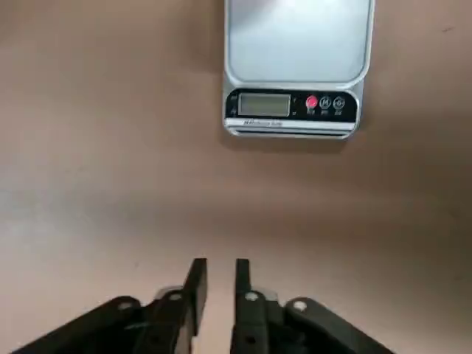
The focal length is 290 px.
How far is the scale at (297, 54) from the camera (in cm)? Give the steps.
Actual size ≈ 14.2 cm
Edge pixels: (225, 67), (367, 69)
Apparent size = √((367 − 225)² + (69 − 67)²) = 142 px
Depth = focal length × actual size ÷ apparent size = 290 × 14.2 ÷ 142 = 29.0 cm
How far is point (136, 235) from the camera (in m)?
0.367
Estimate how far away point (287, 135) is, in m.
0.315
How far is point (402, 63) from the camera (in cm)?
31.3
